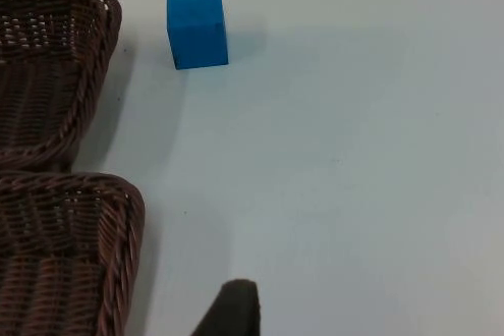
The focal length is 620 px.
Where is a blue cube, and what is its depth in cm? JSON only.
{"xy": [196, 12], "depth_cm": 54.5}
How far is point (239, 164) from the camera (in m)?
0.496
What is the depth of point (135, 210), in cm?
38.5
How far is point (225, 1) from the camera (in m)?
0.638
